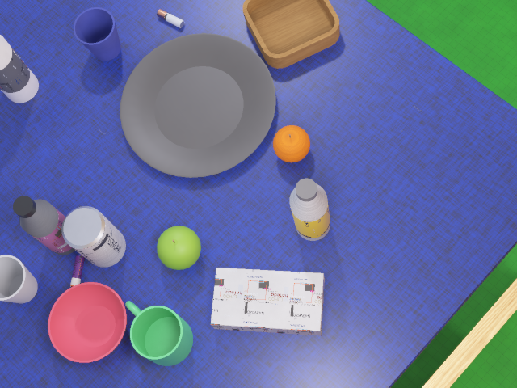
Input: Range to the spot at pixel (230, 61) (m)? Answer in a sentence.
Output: The distance from the camera to the spot at pixel (230, 61) comes out to 1.38 m.
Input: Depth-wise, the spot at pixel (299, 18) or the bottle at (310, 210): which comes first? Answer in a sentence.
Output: Comparing how far the spot at pixel (299, 18) and the bottle at (310, 210) are from the camera, the nearer is the bottle at (310, 210).
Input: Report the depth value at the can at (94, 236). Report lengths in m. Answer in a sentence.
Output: From where the picture was taken, the can at (94, 236) is about 1.18 m away.
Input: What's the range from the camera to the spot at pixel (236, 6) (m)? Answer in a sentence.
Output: From the lens, the spot at pixel (236, 6) is about 1.42 m away.
